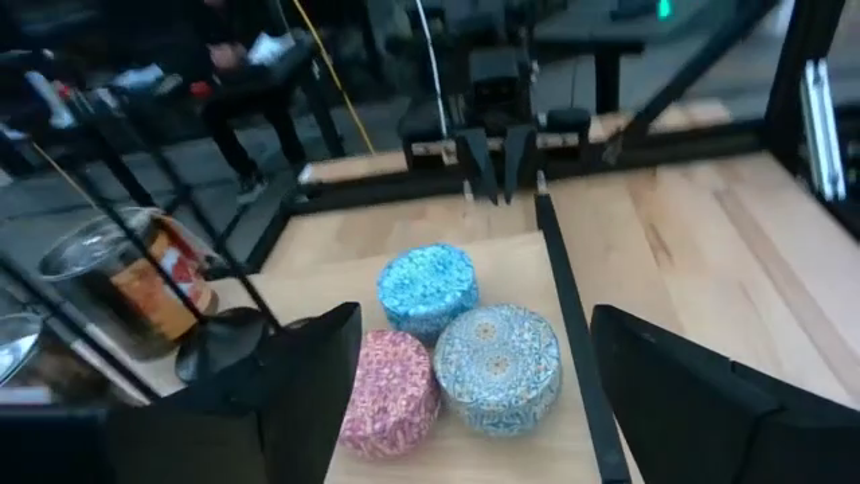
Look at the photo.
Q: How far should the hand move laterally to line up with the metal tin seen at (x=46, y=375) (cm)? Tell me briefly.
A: 21 cm left or so.
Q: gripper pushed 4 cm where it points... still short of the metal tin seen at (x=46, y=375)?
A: yes
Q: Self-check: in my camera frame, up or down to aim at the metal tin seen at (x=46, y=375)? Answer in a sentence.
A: Camera frame says down.
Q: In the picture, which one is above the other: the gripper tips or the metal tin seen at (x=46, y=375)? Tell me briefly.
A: In the picture, the gripper tips are above the metal tin seen at (x=46, y=375).
